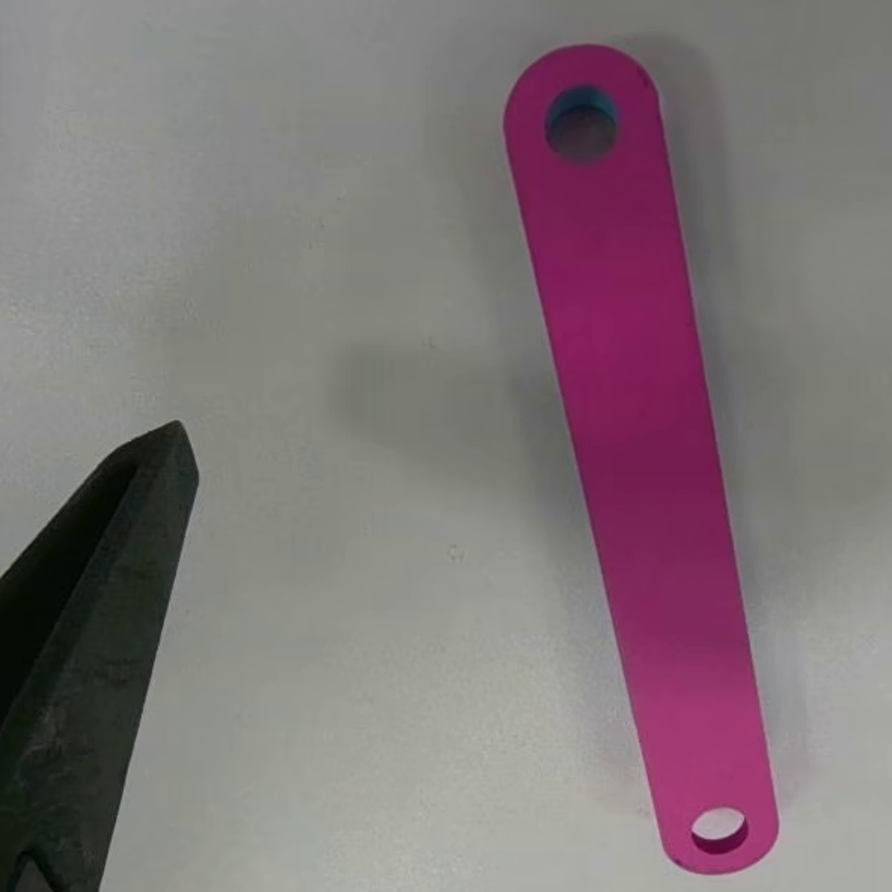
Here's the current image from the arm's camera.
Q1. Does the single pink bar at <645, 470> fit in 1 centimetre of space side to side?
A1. No.

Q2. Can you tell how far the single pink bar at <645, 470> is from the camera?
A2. It's about 5.5 inches away.

